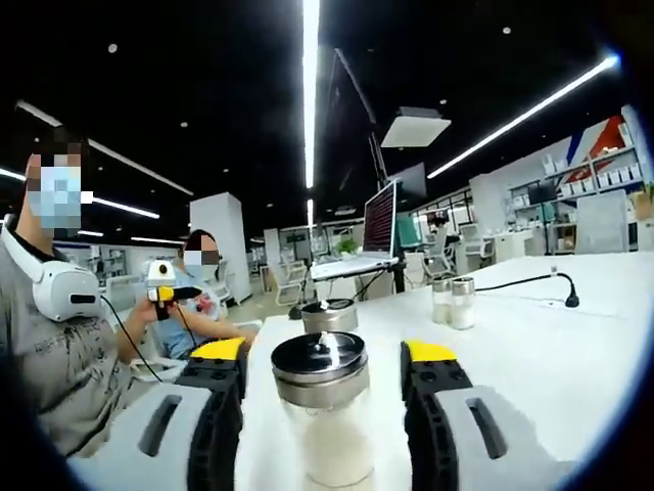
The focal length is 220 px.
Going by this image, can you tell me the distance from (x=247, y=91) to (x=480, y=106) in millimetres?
3472

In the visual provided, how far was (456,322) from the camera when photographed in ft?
1.044

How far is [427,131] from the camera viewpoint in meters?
2.749

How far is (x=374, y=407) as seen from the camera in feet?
0.584

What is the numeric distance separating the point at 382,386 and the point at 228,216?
4673 mm

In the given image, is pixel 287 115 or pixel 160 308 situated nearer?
pixel 160 308

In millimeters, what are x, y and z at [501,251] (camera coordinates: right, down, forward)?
(2639, 103, 2426)

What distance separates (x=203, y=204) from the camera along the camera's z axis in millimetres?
4159

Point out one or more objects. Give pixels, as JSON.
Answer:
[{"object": "black cable", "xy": [521, 281]}, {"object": "white table", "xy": [572, 338]}]

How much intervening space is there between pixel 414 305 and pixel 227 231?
4372mm

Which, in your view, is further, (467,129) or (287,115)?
(467,129)

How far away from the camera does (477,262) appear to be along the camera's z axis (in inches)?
119.75

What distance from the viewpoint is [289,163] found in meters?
3.903

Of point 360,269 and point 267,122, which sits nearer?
point 360,269

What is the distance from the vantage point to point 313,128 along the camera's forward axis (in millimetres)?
2525

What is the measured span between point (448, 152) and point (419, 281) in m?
3.420

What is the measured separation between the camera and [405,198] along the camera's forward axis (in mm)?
1874

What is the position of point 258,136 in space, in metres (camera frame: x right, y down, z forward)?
(-1.009, -1.624, 2.850)
